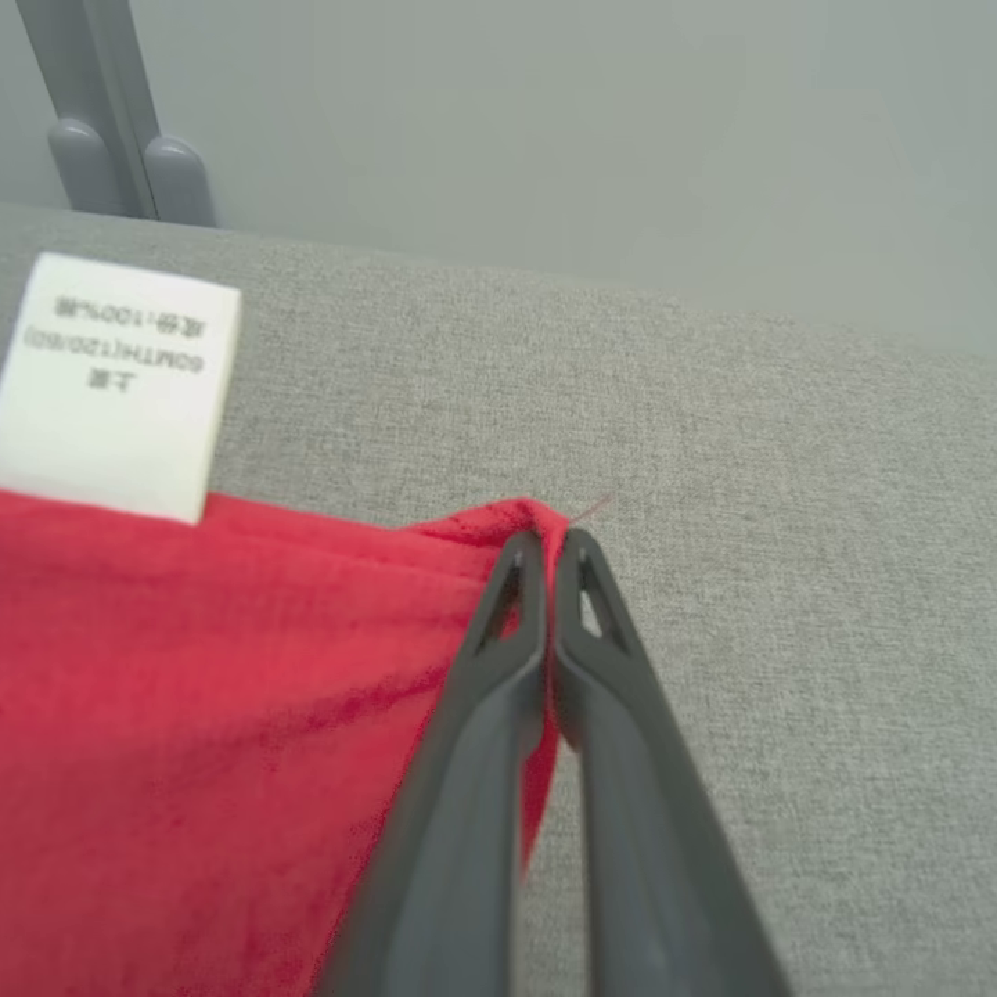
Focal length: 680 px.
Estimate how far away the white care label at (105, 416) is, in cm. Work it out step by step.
Physical size ≈ 3.6 cm
Edges: (89, 503), (133, 267)
Size in the image = sqrt((133 - 89)^2 + (503 - 267)^2) = 240 px
Distance = focal length * physical size / size in the image = 680 * 3.6 / 240 = 10.2 cm
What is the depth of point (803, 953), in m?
0.135
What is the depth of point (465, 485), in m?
0.186
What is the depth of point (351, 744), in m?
0.120
